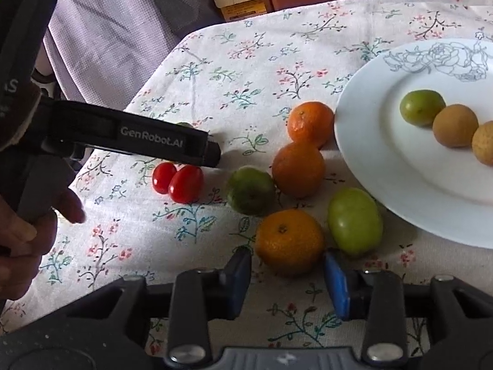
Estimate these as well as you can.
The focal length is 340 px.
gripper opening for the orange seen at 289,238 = 0.033 m
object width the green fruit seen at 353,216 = 0.026 m
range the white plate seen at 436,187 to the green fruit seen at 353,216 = 0.054 m
